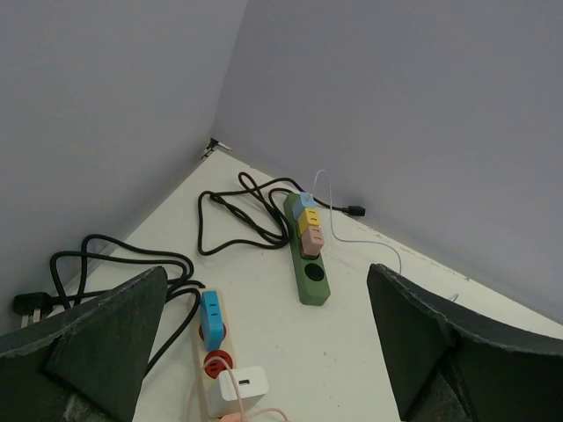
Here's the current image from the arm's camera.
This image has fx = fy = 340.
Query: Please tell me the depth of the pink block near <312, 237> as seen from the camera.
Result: 58.6 cm
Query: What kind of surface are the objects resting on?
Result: A white tabletop
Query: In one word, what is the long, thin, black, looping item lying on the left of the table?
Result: Cable
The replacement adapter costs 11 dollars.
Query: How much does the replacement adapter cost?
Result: 11 dollars
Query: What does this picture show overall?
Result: Two dark gripper fingers reach over a white table holding power strips with colourful plugs or blocks, a white cube-shaped adapter and tangled black cables, with grey walls behind.
